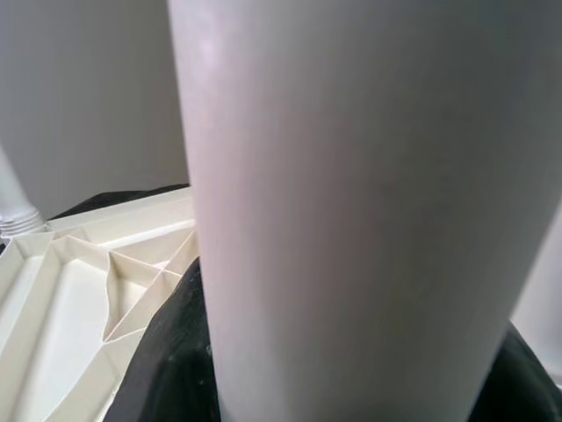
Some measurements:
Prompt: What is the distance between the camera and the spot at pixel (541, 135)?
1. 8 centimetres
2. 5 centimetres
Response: 2

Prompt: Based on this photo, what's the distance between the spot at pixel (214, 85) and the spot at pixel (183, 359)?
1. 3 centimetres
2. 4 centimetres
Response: 2

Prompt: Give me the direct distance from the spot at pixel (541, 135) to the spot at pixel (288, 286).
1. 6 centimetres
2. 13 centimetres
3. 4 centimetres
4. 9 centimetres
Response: 3

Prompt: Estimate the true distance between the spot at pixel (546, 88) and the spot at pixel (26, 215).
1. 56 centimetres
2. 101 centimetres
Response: 1

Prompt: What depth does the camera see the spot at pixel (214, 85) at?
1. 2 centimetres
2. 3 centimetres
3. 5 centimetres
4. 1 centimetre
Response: 3

